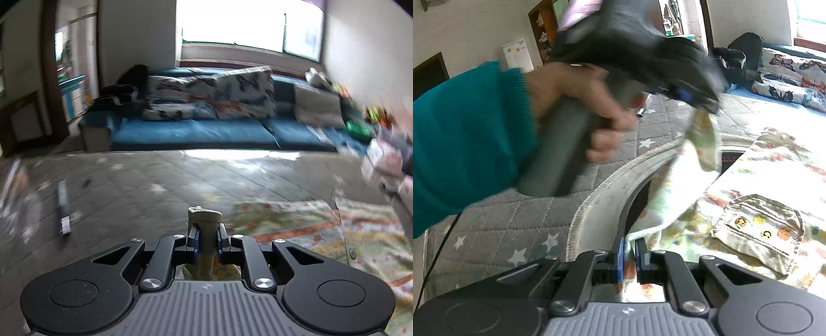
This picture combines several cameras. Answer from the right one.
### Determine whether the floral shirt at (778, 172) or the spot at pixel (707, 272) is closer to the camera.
the spot at pixel (707, 272)

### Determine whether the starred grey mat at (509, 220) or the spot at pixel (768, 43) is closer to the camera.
the starred grey mat at (509, 220)

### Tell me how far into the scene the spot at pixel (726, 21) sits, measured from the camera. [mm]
1508 mm

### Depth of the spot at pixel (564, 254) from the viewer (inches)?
7.1 in

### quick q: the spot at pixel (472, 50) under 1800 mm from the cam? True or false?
false

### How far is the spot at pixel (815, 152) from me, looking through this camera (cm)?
20.9 cm

